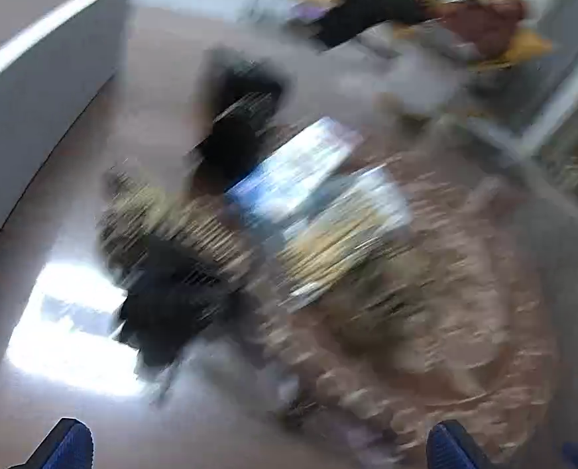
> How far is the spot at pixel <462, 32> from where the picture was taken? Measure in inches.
69.9
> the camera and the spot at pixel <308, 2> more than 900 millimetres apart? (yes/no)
Yes
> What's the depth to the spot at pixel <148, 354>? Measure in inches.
8.1
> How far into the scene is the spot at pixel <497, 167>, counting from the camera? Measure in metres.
0.569
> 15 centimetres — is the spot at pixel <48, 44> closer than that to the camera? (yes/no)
No
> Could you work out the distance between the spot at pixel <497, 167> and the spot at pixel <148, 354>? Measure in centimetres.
56.5
